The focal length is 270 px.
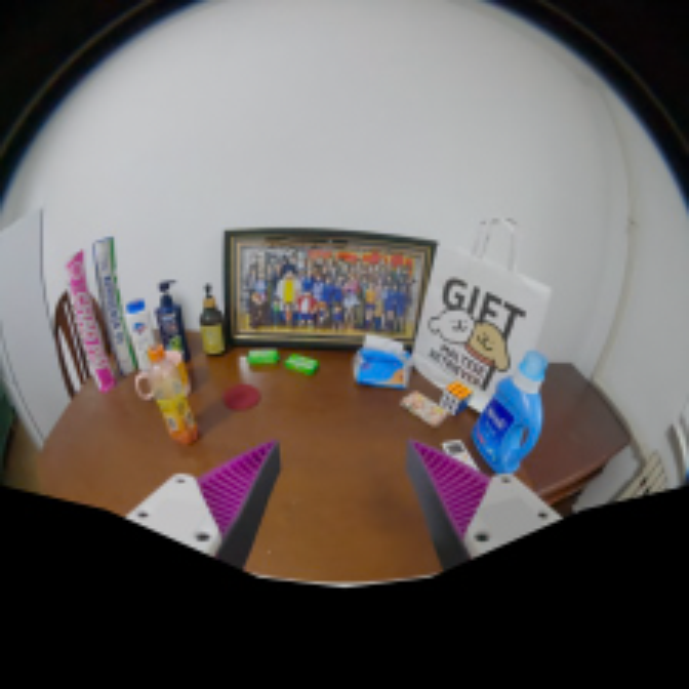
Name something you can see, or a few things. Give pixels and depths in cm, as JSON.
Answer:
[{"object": "red coaster", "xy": [247, 401], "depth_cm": 58.7}, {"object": "brown wooden table", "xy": [324, 432], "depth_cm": 53.0}, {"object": "blue box", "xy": [379, 364], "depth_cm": 68.0}, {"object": "blue bottle", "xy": [515, 416], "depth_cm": 40.9}, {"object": "white gift bag", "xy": [487, 333], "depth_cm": 55.6}, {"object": "orange bottle", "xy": [173, 395], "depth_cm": 39.1}]

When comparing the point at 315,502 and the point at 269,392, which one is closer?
the point at 315,502

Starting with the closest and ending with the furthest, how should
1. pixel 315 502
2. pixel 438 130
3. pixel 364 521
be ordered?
pixel 364 521, pixel 315 502, pixel 438 130

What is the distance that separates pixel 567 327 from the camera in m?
0.944

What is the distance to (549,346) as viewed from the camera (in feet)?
3.220

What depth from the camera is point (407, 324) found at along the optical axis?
825 mm

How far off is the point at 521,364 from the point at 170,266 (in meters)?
1.008

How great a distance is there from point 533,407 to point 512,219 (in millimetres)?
641

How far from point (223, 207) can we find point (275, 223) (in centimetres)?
17.7

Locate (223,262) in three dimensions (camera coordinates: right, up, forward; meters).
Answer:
(-0.351, 0.228, 0.685)

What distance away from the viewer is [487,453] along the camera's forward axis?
1.528 ft

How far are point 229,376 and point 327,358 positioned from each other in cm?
28.7

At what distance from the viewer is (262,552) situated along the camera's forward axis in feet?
0.947

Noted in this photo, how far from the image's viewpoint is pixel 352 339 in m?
0.814

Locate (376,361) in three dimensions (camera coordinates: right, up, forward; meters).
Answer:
(0.077, -0.046, 0.677)

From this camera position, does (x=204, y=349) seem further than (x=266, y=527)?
Yes

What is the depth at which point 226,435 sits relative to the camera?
0.493 metres

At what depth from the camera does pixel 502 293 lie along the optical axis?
0.505 m
